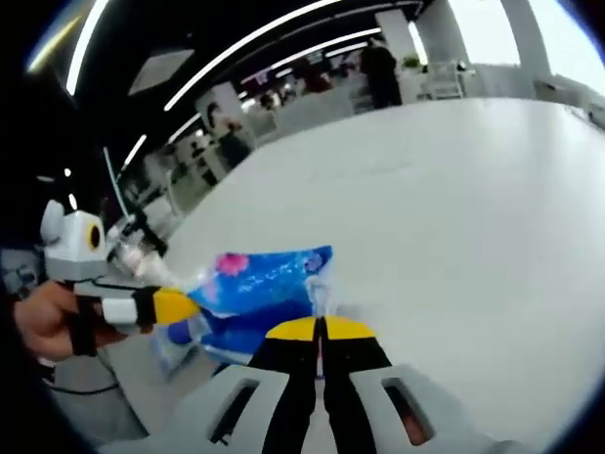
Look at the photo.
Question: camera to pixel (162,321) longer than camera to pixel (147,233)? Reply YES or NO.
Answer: NO

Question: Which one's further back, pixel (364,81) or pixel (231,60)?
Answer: pixel (231,60)

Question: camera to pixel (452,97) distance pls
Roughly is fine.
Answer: 1960mm

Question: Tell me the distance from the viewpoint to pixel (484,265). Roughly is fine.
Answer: 147mm

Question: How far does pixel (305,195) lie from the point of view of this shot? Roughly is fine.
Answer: 415mm

